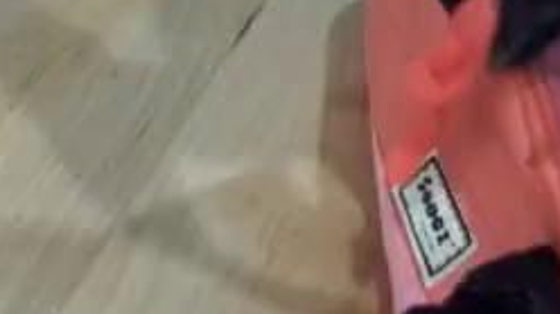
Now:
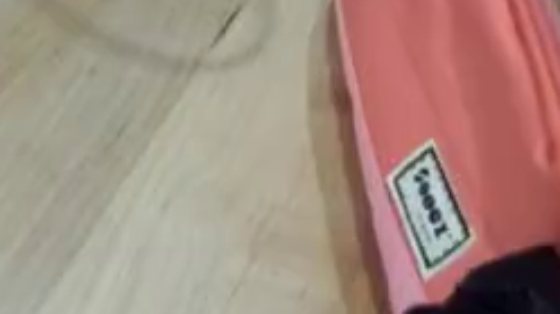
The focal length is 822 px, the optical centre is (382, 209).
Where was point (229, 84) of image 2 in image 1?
[249, 85]
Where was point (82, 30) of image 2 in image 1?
[105, 32]
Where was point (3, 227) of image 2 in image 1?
[30, 224]
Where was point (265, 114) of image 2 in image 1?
[284, 113]
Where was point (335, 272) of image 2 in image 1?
[353, 269]
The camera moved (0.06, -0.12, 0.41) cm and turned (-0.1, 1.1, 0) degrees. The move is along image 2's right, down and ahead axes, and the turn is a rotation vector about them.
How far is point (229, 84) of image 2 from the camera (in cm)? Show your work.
Match in image 1: (249, 85)
Lens distortion: small
Corrected for the turn = (249, 85) rotated by (0.1, -1.1, 0) degrees = (233, 83)
Disparity in x = 233 - 229 = 4 px, too small to triangulate
Estimated depth: about 31.5 cm
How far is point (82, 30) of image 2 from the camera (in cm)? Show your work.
Match in image 1: (105, 32)
Lens distortion: small
Corrected for the turn = (105, 32) rotated by (0.1, -1.1, 0) degrees = (87, 29)
Disparity in x = 87 - 82 = 5 px, too small to triangulate
Estimated depth: about 32.0 cm
